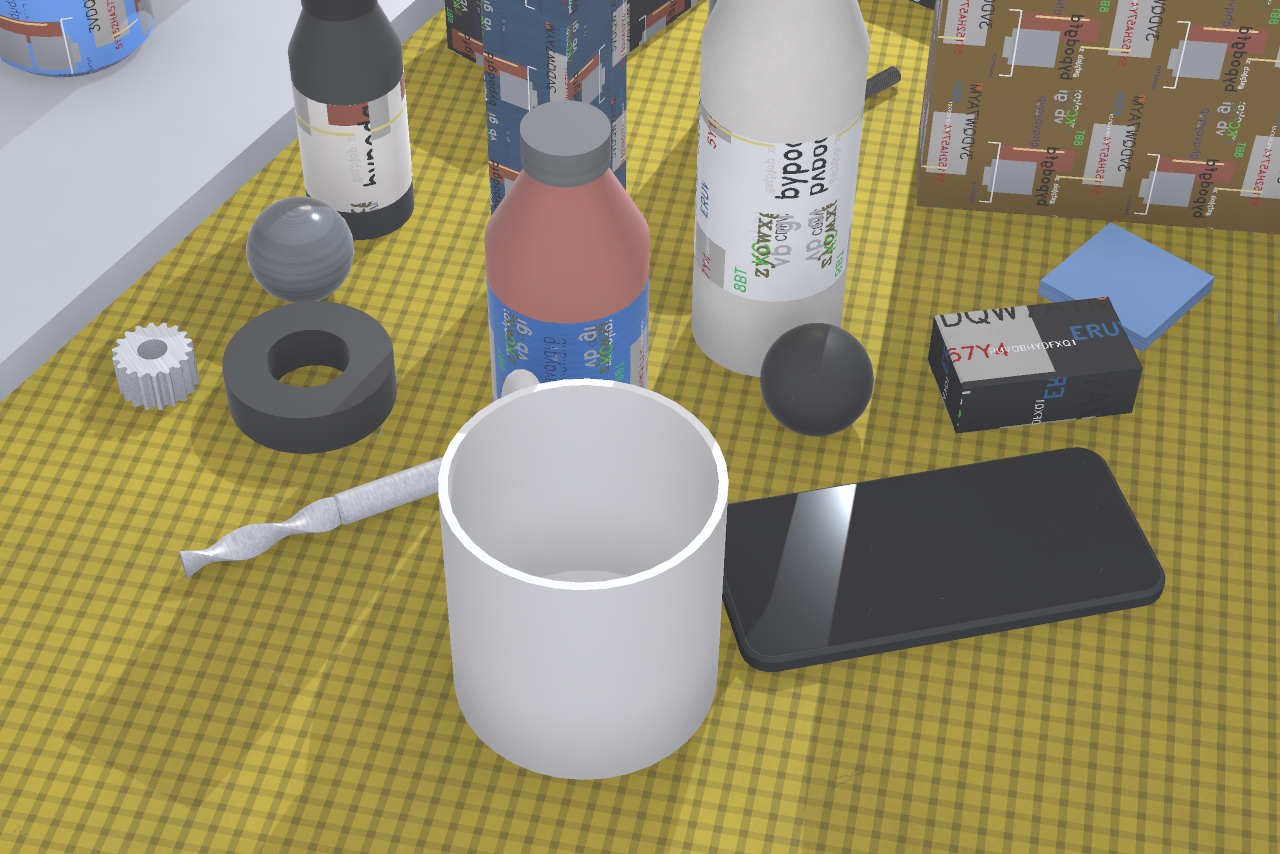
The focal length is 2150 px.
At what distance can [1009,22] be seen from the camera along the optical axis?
2.776 ft

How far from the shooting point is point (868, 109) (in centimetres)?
96.5

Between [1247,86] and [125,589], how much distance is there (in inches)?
18.73

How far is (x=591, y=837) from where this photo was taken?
691 mm

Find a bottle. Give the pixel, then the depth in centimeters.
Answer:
(567,258), 71.5 centimeters

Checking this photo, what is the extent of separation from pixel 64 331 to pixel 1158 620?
17.05 inches

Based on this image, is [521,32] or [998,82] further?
[998,82]

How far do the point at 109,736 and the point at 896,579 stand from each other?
0.275 m

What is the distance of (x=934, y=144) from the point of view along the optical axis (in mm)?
892

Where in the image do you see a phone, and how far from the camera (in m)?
[932, 558], 0.765 m

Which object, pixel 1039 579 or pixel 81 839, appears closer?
pixel 81 839

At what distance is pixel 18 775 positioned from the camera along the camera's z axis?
0.705 meters

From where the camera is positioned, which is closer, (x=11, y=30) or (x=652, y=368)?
(x=652, y=368)

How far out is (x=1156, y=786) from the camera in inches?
27.82

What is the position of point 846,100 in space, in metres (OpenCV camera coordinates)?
(0.073, -0.115, 0.757)

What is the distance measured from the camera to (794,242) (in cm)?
79.3

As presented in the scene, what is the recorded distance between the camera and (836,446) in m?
0.816

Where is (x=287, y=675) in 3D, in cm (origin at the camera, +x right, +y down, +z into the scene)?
(-12.1, 8.5, 73.6)

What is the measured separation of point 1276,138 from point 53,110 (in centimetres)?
51.7
